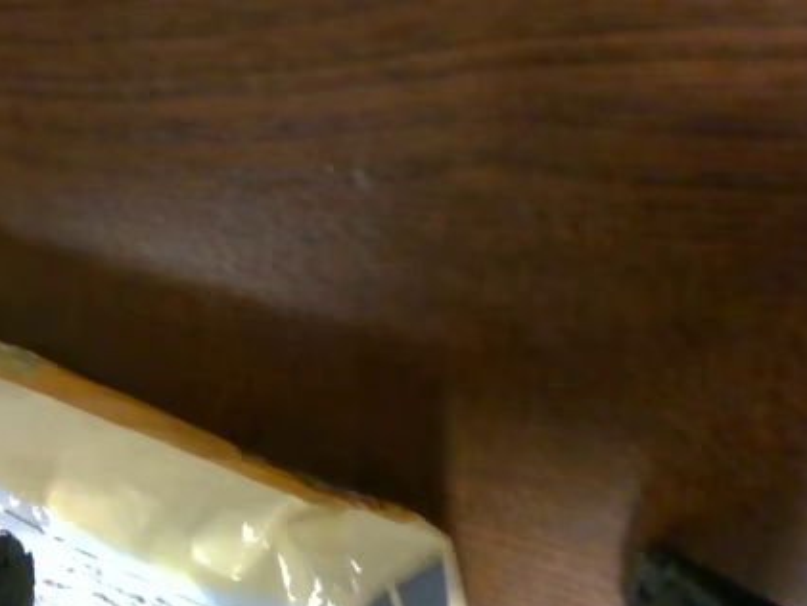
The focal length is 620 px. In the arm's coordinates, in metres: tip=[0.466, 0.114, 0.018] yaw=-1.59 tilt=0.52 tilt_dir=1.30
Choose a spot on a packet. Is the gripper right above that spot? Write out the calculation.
Packet: at (232, 578)
Spot straight below the gripper: (337, 559)
Offset right in the image ≈ -0.015 m
Offset up in the image ≈ -0.004 m
Image right, in the arm's axes = (cos(yaw), sin(yaw)) = (cos(-1.59), sin(-1.59)) = (-0.019, -1.000)
Image up, in the arm's axes = (-sin(yaw), cos(yaw)) = (1.000, -0.019)
Move = offset right · image right + offset up · image up = -0.015 · (-0.019, -1.000) + (-0.004) · (1.000, -0.019) = (-0.004, 0.015) m
Goal = tip + move = (0.466, 0.114) + (-0.004, 0.015) = (0.462, 0.129) m
Length of the move = √((-0.004)² + 0.015²) = 0.016 m
Lined up (within 0.02 m)? 0.016 < 0.02, so yes
